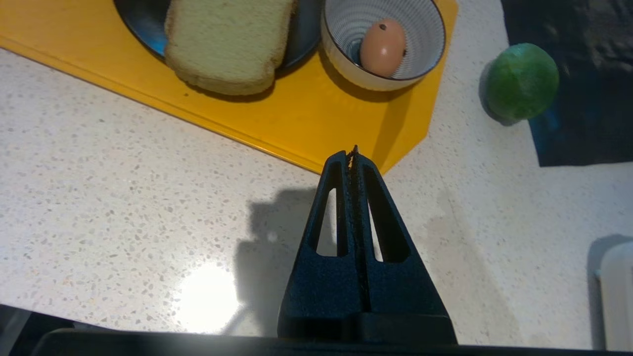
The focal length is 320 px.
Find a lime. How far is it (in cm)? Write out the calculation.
Position in the image: (521, 82)
Opposite edges: (496, 57), (543, 111)
Apparent span = sqrt((543 - 496)^2 + (111 - 57)^2) = 72 px
True span: about 7.1 cm
Depth = focal length * true span / apparent span = 320 * 7.1 / 72 = 31.6 cm
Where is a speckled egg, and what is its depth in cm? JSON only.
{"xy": [382, 47], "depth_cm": 27.8}
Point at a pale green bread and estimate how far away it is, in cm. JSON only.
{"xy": [227, 41], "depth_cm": 25.3}
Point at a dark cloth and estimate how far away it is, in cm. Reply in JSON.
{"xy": [589, 99], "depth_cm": 37.8}
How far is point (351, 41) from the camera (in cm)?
30.7
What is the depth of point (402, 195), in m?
0.306
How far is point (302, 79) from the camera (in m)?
0.308
